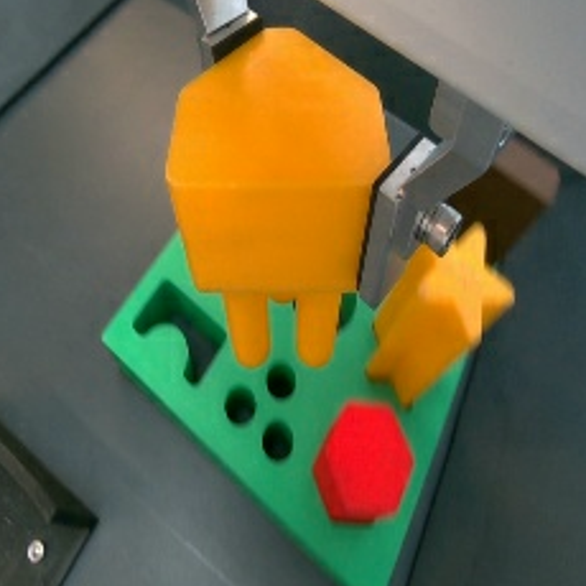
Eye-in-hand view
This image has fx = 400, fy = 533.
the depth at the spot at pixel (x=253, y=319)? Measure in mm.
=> About 170 millimeters from the camera.
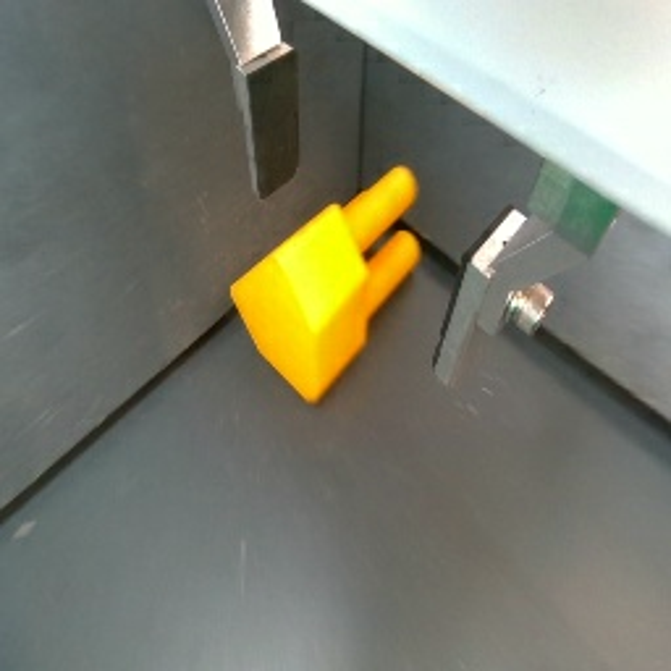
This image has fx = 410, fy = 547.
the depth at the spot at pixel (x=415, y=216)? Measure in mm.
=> About 267 millimeters from the camera.
